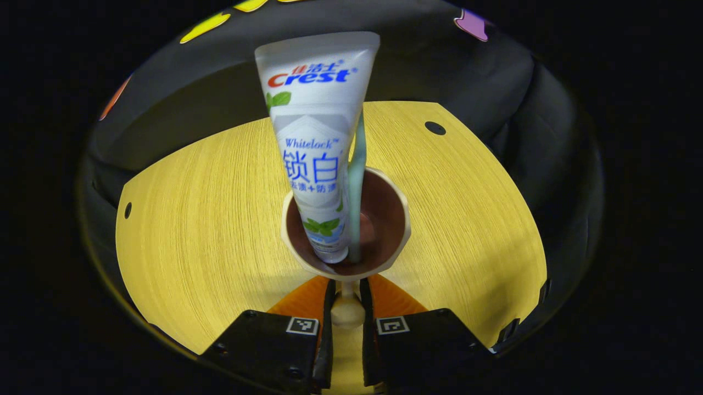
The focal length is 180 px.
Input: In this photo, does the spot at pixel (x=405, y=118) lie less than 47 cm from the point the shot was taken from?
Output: yes
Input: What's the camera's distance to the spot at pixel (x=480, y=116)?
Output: 45.5 cm
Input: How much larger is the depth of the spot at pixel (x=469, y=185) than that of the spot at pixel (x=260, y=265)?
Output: 7.7 cm
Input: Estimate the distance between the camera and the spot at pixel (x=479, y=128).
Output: 52.6 cm
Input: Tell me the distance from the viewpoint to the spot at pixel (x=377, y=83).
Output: 31.1 cm
